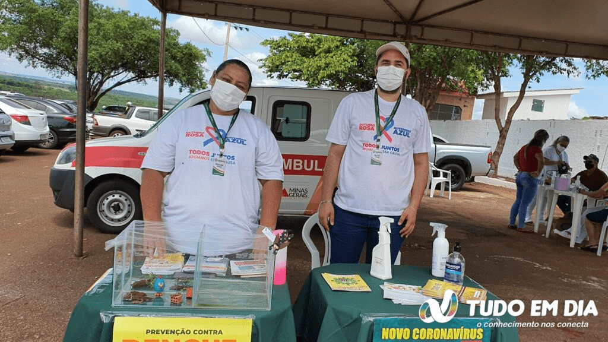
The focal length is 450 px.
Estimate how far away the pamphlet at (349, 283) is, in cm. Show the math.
Opposite edges: (321, 273), (371, 290)
Physical size ≈ 25.1 cm
Size in the image = sqrt((371 - 321)^2 + (290 - 273)^2) = 53 px
Distance = focal length * physical size / size in the image = 450 * 25.1 / 53 = 213.1 cm
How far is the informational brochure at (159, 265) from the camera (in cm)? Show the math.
Opposite edges: (141, 266), (183, 263)
Physical size ≈ 17.5 cm
Size in the image = sqrt((183 - 141)^2 + (266 - 263)^2) = 42 px
Distance = focal length * physical size / size in the image = 450 * 17.5 / 42 = 187.5 cm
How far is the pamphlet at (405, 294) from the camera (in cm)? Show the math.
Opposite edges: (383, 293), (430, 298)
Physical size ≈ 21.3 cm
Size in the image = sqrt((430 - 383)^2 + (298 - 293)^2) = 47 px
Distance = focal length * physical size / size in the image = 450 * 21.3 / 47 = 203.9 cm
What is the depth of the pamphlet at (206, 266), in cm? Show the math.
Opposite edges: (185, 262), (227, 267)
Physical size ≈ 17.6 cm
Size in the image = sqrt((227 - 185)^2 + (267 - 262)^2) = 42 px
Distance = focal length * physical size / size in the image = 450 * 17.6 / 42 = 188.6 cm
